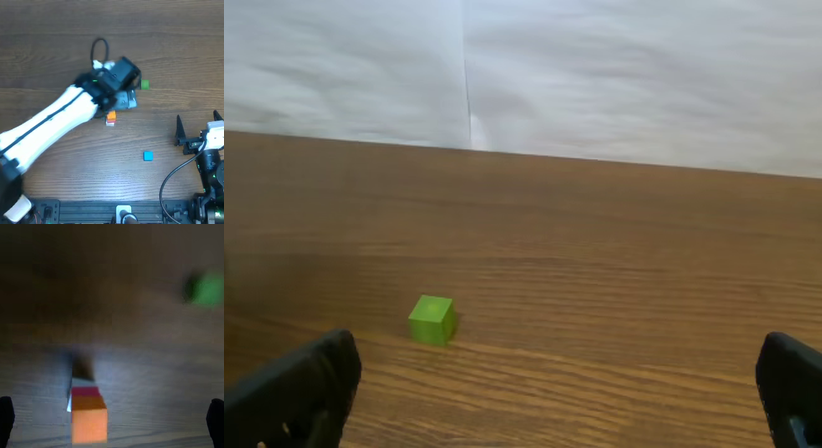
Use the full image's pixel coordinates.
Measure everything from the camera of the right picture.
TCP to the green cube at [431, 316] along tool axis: 16.3 centimeters.
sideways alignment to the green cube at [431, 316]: Left 9.7 centimeters.
